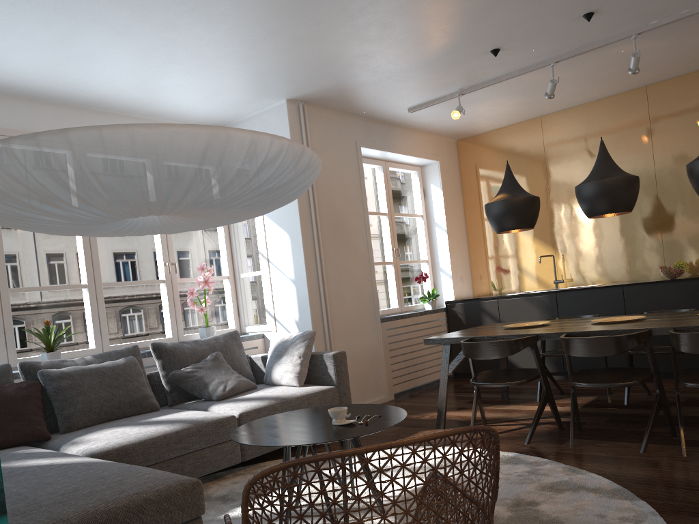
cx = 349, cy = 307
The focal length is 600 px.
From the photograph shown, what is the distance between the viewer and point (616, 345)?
3.39m

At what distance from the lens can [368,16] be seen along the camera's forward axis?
12.4ft

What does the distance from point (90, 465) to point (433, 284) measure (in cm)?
499

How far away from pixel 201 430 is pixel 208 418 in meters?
0.12

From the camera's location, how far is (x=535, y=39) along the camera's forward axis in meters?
4.46

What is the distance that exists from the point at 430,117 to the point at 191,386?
3702mm

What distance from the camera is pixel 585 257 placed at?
644 cm

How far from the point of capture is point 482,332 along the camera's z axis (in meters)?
4.51

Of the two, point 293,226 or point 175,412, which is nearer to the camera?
point 175,412

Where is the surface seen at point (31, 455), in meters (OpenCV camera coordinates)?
(-1.61, 0.75, 3.06)

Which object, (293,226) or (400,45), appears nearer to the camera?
(400,45)

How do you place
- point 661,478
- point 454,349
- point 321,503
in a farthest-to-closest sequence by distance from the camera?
point 454,349, point 661,478, point 321,503

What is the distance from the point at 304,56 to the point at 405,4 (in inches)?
35.5

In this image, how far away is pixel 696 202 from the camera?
18.8ft

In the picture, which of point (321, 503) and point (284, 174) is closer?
point (321, 503)

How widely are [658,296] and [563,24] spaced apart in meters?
2.53

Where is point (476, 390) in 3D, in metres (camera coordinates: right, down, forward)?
(0.91, 0.59, 4.30)

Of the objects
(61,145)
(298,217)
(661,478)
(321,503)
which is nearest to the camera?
(321,503)

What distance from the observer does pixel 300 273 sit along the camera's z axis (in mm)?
5216

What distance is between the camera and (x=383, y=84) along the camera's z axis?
5058mm

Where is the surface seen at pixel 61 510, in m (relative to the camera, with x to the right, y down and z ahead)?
(-1.01, 0.71, 2.11)

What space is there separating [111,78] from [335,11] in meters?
1.74

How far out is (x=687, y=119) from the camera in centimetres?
571
